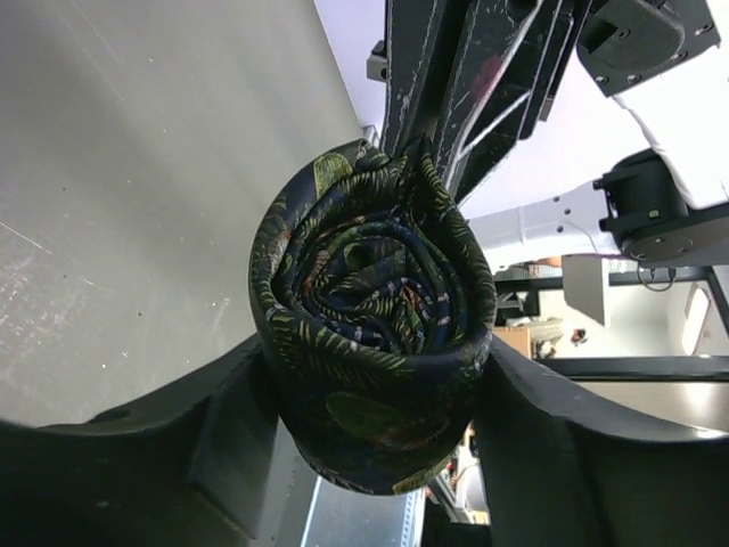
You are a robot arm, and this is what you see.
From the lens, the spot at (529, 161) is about 709 millimetres away.
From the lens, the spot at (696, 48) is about 231 millimetres away.
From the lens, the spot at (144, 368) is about 311 millimetres away.
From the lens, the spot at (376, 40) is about 663 millimetres away.
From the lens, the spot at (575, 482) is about 64 millimetres away.
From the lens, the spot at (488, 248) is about 493 millimetres away.
